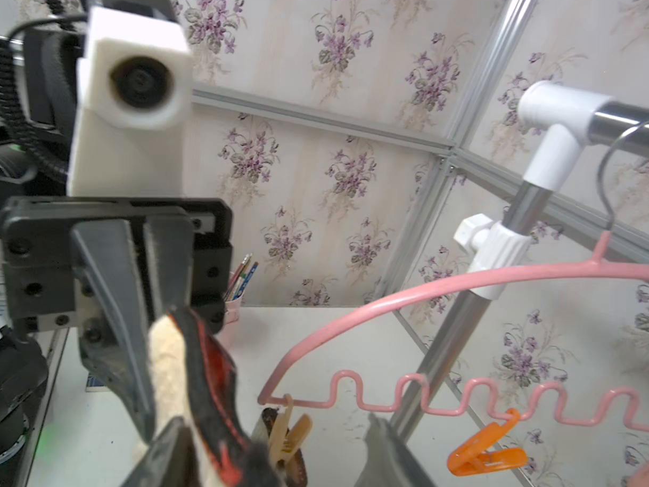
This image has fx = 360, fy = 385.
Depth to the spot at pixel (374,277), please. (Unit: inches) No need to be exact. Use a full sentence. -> The range from the camera to the spot at pixel (374,277) is 38 in.
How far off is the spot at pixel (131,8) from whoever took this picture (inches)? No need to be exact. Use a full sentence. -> From the viewpoint of this photo, the spot at pixel (131,8) is 5 in away.
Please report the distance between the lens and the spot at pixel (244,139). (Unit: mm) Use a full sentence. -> Looking through the camera, the spot at pixel (244,139) is about 663 mm away.
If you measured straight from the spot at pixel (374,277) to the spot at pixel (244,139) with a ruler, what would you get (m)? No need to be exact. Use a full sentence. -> The spot at pixel (374,277) and the spot at pixel (244,139) sit about 0.50 m from each other.
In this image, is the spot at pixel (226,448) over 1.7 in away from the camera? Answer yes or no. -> Yes.
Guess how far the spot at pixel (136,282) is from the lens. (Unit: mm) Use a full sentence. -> The z-distance from the camera to the spot at pixel (136,282) is 126 mm.
